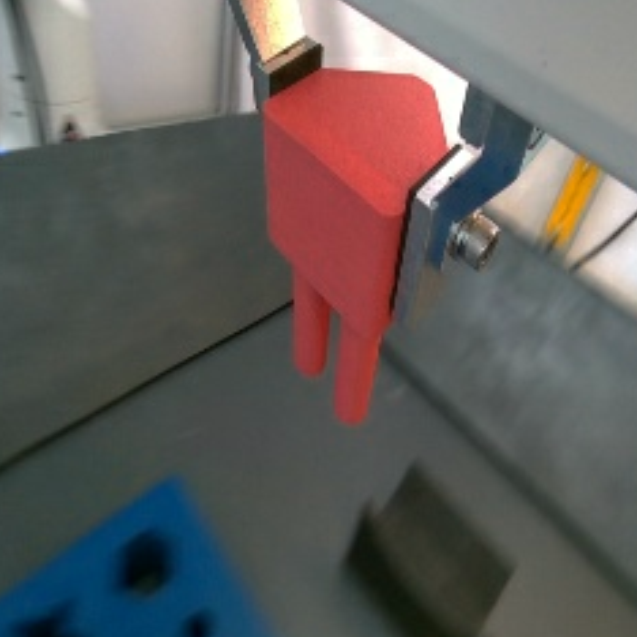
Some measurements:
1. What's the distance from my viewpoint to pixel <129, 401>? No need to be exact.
roughly 462 millimetres
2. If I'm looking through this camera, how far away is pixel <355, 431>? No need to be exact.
roughly 505 millimetres
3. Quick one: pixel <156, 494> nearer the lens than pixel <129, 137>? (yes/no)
yes
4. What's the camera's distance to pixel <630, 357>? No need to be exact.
roughly 493 millimetres
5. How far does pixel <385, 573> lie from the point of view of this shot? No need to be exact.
roughly 363 millimetres
